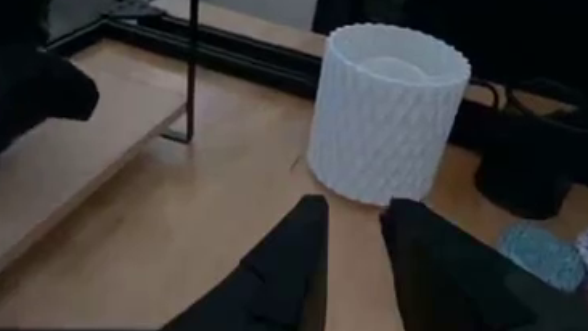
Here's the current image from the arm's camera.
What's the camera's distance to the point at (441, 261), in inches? 3.0 inches.
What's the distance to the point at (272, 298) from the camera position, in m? 0.065 meters.
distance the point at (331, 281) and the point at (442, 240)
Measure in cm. 30.4 centimeters.
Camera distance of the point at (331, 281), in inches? 14.9 inches.
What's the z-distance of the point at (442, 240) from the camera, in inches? 3.3 inches.
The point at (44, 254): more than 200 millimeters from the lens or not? Yes.
